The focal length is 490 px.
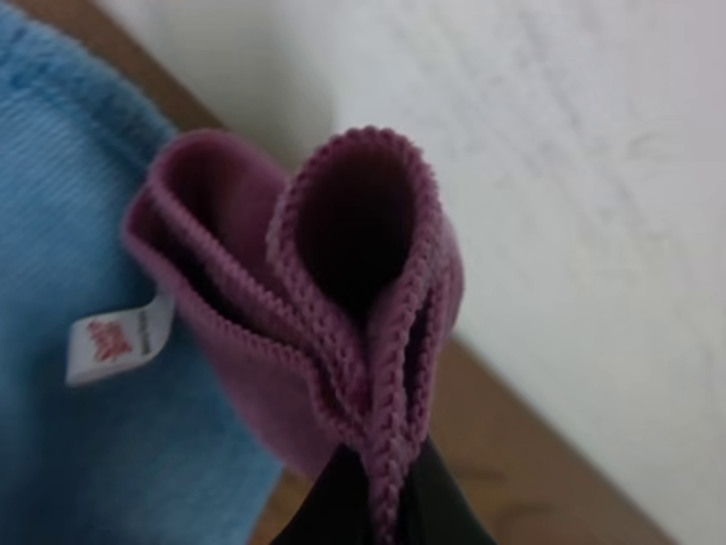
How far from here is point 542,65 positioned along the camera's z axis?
230 millimetres

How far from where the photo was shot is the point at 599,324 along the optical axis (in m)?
0.36

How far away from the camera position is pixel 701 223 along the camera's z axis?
0.859ft

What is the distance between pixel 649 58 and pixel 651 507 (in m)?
0.59

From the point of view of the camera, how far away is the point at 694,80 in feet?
0.69

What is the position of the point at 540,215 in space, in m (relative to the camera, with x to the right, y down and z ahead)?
(0.110, -0.035, 0.300)

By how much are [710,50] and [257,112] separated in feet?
0.73

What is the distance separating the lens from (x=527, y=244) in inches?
12.67

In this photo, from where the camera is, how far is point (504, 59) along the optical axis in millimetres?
236

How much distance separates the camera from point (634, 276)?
309mm

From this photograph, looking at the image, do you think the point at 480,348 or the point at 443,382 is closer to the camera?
the point at 443,382

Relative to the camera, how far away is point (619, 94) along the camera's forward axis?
0.23 meters

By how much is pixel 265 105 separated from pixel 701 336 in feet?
1.07

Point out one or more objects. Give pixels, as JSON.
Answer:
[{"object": "small white tag", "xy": [118, 341]}, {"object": "purple cloth", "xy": [221, 212]}]

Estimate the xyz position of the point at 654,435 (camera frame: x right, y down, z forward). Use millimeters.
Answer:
(279, 156, 456)

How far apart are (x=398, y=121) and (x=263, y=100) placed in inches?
3.05

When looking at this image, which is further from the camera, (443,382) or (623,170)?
(443,382)

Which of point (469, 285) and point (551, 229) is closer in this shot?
point (551, 229)
